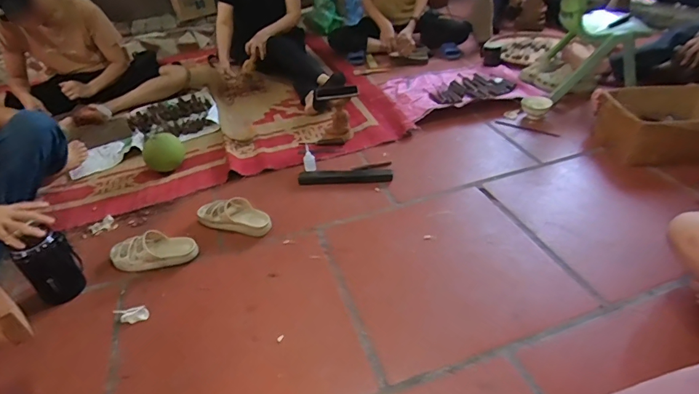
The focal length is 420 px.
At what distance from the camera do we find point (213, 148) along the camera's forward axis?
1.482 meters

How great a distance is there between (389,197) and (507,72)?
940 millimetres

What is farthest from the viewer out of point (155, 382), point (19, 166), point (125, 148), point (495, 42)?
point (495, 42)

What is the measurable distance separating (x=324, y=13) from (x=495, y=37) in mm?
880

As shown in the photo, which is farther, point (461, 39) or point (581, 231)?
point (461, 39)

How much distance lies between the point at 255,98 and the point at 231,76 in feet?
0.426

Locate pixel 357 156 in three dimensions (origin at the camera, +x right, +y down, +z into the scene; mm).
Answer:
(27, -134, 1374)

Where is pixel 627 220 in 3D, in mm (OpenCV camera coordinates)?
(778, 66, 1169)

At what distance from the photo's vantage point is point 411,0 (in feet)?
6.345

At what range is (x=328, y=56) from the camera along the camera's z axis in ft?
6.912

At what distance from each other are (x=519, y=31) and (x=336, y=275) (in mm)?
1808

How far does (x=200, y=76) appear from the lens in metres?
2.082

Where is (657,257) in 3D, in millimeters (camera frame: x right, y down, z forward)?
(781, 152, 1061)

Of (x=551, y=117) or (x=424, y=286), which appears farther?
(x=551, y=117)

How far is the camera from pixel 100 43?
1.803 meters

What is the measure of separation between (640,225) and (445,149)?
23.11 inches

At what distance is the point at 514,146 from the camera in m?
1.416

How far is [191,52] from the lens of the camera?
229.3cm

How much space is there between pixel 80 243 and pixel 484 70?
1631 mm

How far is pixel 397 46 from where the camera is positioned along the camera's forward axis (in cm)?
191.6

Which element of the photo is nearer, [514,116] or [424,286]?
[424,286]

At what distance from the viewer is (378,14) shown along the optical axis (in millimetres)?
1966

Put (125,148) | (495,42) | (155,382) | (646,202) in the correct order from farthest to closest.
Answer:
(495,42)
(125,148)
(646,202)
(155,382)
